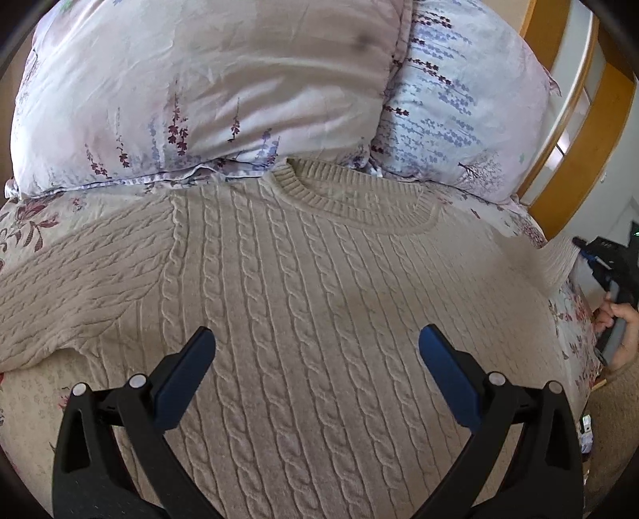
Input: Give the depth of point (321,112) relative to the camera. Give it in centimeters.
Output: 22.1cm
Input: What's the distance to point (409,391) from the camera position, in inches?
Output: 5.7in
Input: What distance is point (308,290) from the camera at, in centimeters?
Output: 18.1cm
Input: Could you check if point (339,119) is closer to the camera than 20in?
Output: yep
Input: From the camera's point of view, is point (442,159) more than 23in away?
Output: nope
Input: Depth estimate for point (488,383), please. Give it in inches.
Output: 2.3in
